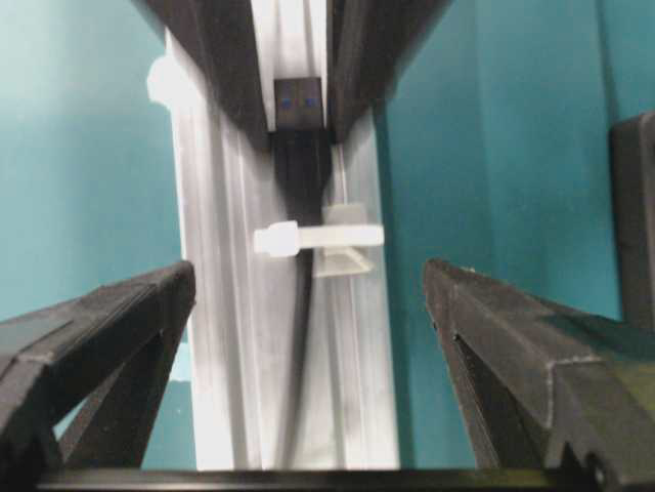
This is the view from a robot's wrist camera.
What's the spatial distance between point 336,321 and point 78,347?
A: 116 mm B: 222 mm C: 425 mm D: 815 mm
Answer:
A
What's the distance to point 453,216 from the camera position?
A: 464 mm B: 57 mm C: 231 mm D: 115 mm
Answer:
C
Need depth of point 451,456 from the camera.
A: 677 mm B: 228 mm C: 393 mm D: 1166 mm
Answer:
B
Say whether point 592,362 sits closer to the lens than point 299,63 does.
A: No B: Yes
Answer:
B
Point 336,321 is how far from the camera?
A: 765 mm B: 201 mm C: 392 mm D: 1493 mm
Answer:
B
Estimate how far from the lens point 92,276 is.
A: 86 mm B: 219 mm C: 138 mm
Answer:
B
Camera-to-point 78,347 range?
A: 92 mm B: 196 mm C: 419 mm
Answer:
A
